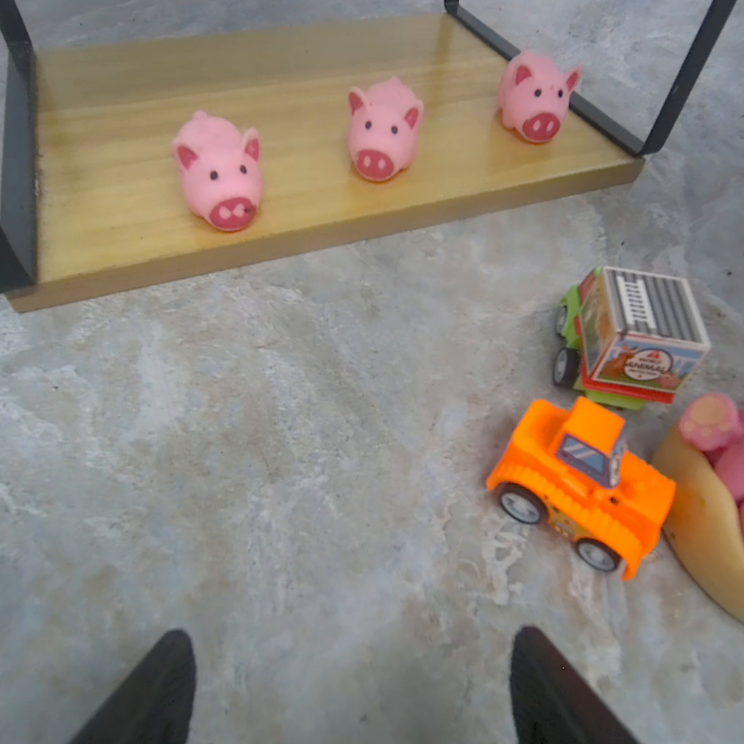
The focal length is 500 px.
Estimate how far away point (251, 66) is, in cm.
28.7
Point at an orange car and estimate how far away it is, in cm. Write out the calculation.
Pixel: (567, 474)
Endpoints: (558, 530), (623, 425)
Apparent span = √((623 - 558)² + (530 - 425)²) = 123 px
Real span ≈ 3.1 cm
Distance from the camera = focal length · real span / apparent span = 500 · 3.1 / 123 = 12.6 cm
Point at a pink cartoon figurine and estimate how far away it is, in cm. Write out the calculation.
Pixel: (214, 151)
Endpoints: (214, 116), (221, 229)
Apparent span = √((221 - 214)² + (229 - 116)²) = 113 px
Real span ≈ 4.3 cm
Distance from the camera = focal length · real span / apparent span = 500 · 4.3 / 113 = 19.0 cm
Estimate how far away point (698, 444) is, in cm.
13.5
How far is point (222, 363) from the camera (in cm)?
17.3
